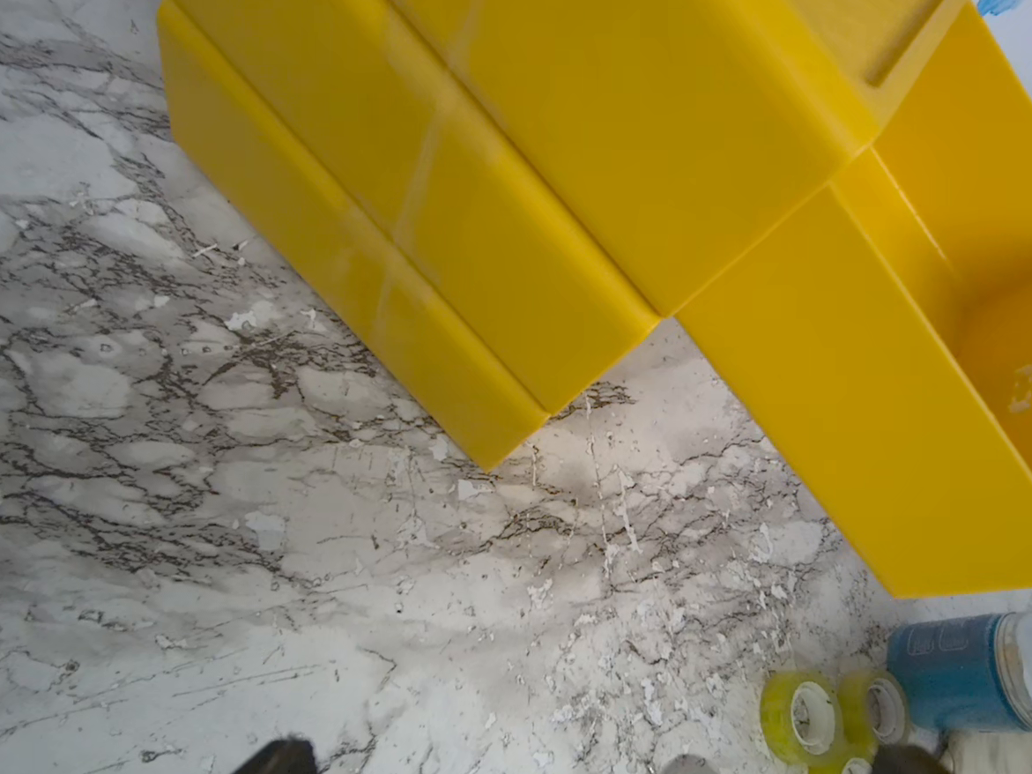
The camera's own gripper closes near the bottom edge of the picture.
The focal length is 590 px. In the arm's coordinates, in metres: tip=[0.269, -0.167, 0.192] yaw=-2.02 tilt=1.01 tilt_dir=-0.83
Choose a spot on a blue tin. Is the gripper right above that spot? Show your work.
Blue tin: pixel (985, 673)
Going straight down, the gripper lands at: (362, 749)
Gap right in the image ~ 0.333 m
Gap up in the image ~ 0.034 m
Image right, in the arm's axes = (cos(yaw), sin(yaw)) = (cos(-2.02), sin(-2.02)) = (-0.434, -0.901)
Image up, in the arm's axes = (-sin(yaw), cos(yaw)) = (0.901, -0.434)
Move = gap right * image right + gap up * image up = 0.333 * (-0.434, -0.901) + 0.034 * (0.901, -0.434) = (-0.114, -0.315) m
Target = tip + move = (0.269, -0.167) + (-0.114, -0.315) = (0.155, -0.482) m
Distance to move = sqrt((-0.114)**2 + (-0.315)**2) = 0.335 m
Lined up (within 0.02 m)? 0.335 >= 0.02, so no
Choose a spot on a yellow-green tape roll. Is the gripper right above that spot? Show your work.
Yellow-green tape roll: pixel (798, 702)
Going straight down, the gripper lands at: (362, 749)
Gap right in the image ~ 0.244 m
Gap up in the image ~ 0.020 m
Image right, in the arm's axes = (cos(yaw), sin(yaw)) = (cos(-2.02), sin(-2.02)) = (-0.434, -0.901)
Image up, in the arm's axes = (-sin(yaw), cos(yaw)) = (0.901, -0.434)
Move = gap right * image right + gap up * image up = 0.244 * (-0.434, -0.901) + 0.020 * (0.901, -0.434) = (-0.088, -0.229) m
Target = tip + move = (0.269, -0.167) + (-0.088, -0.229) = (0.181, -0.396) m
Distance to move = sqrt((-0.088)**2 + (-0.229)**2) = 0.245 m
Lined up (within 0.02 m)? 0.245 >= 0.02, so no
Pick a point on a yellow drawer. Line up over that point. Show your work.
Yellow drawer: pixel (227, 129)
Going straight down, the gripper lands at: (362, 749)
Gap right in the image ~ -0.096 m
Gap up in the image ~ 0.208 m
Image right, in the arm's axes = (cos(yaw), sin(yaw)) = (cos(-2.02), sin(-2.02)) = (-0.434, -0.901)
Image up, in the arm's axes = (-sin(yaw), cos(yaw)) = (0.901, -0.434)
Move = gap right * image right + gap up * image up = -0.096 * (-0.434, -0.901) + 0.208 * (0.901, -0.434) = (0.229, -0.004) m
Target = tip + move = (0.269, -0.167) + (0.229, -0.004) = (0.498, -0.171) m
Distance to move = sqrt(0.229**2 + (-0.004)**2) = 0.229 m
Lined up already (within 0.02 m)? 0.229 >= 0.02, so no
